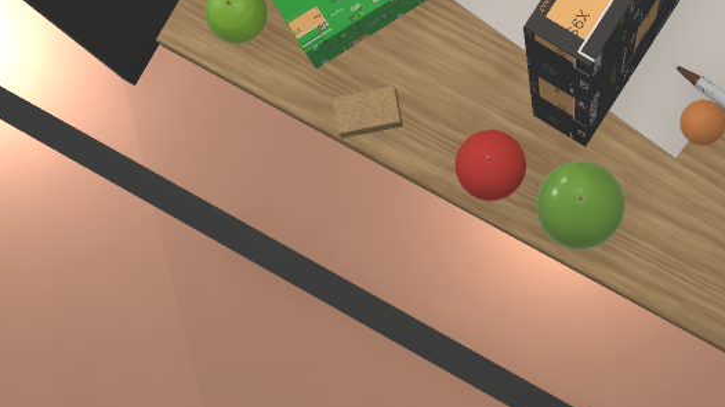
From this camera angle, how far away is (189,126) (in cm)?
202.2

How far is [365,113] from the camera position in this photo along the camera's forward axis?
1.33m

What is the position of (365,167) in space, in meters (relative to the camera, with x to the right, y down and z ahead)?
(0.004, -0.051, 1.974)

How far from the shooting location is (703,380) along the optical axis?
73.07 inches

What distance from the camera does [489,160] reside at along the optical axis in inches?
49.70

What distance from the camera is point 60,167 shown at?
204.1 cm

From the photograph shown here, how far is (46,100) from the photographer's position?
2060 millimetres

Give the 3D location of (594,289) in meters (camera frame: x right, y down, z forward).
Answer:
(0.322, 0.119, 1.898)

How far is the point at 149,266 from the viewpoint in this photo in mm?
1997

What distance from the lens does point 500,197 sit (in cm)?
128.4

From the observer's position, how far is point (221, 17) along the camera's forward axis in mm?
1332
